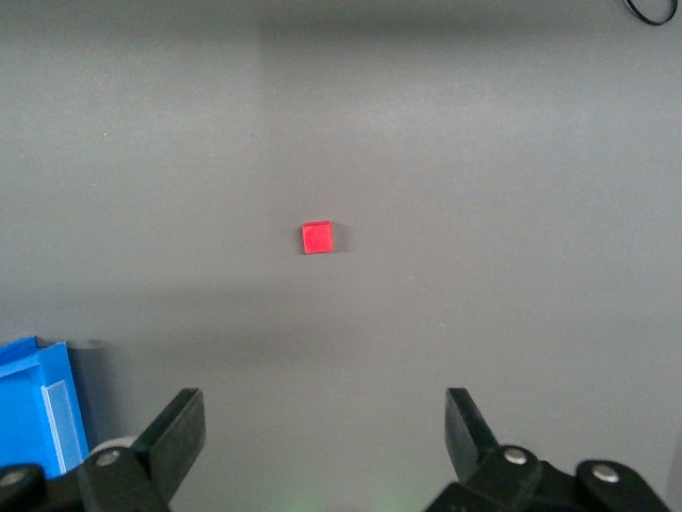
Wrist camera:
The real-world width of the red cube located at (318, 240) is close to 0.04 m.
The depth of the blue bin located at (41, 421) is 0.55 m.
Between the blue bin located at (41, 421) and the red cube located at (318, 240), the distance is 0.45 m.
